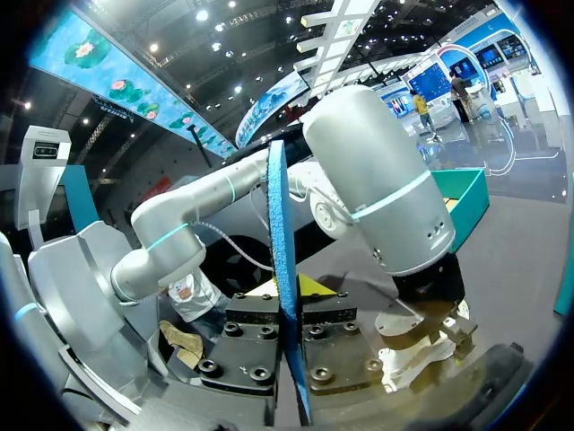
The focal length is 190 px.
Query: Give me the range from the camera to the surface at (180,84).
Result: About 414.2 cm.
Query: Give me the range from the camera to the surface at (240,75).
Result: About 521.9 cm.
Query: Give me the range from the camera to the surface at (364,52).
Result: About 579.1 cm.
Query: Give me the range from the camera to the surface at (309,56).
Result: About 562.9 cm.
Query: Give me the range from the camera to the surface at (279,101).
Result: About 642.1 cm.
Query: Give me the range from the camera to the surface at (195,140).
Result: About 644.5 cm.
